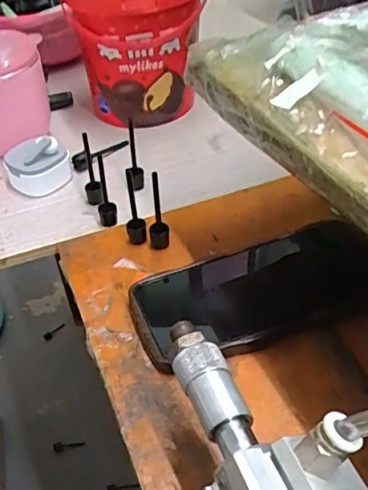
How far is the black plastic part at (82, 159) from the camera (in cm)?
50.4
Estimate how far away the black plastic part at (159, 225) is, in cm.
38.8
